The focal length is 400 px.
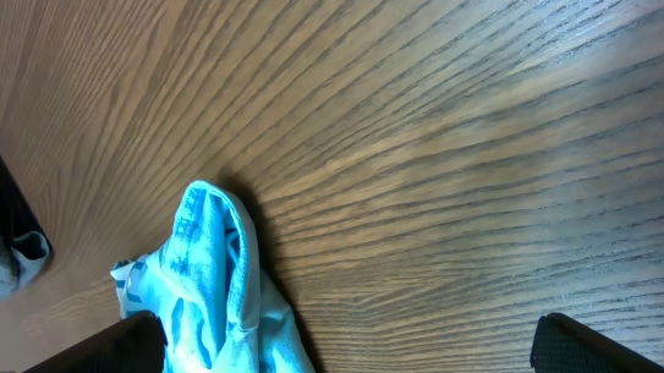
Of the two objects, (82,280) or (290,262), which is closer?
(290,262)

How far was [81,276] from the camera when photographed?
1.668ft

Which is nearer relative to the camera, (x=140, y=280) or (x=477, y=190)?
(x=477, y=190)

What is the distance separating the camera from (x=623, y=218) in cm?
12.8

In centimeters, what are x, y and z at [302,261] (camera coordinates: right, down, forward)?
(-1.7, 4.4, 23.5)

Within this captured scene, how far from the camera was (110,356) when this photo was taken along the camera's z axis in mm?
76

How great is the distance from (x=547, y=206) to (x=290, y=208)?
132mm

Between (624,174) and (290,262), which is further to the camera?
(290,262)

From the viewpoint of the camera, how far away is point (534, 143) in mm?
136

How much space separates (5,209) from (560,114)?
622 millimetres

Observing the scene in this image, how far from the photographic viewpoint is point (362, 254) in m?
0.205

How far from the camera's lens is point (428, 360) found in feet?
0.666

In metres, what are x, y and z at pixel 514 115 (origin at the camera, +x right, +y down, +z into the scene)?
(0.065, -0.025, 0.137)

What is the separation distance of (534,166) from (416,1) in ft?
0.243

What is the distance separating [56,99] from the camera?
1.181ft

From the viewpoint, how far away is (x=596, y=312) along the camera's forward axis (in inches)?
5.65

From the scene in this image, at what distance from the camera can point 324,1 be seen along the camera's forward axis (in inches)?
6.56

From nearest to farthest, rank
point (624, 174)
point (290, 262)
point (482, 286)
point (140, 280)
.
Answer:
point (624, 174), point (482, 286), point (290, 262), point (140, 280)

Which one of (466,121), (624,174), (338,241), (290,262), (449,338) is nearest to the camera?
(624,174)

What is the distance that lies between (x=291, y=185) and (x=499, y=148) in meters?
0.113

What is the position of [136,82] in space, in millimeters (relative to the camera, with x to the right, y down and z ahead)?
(-133, -71, 274)

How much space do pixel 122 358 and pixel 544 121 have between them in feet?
0.453

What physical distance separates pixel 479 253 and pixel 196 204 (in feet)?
0.528
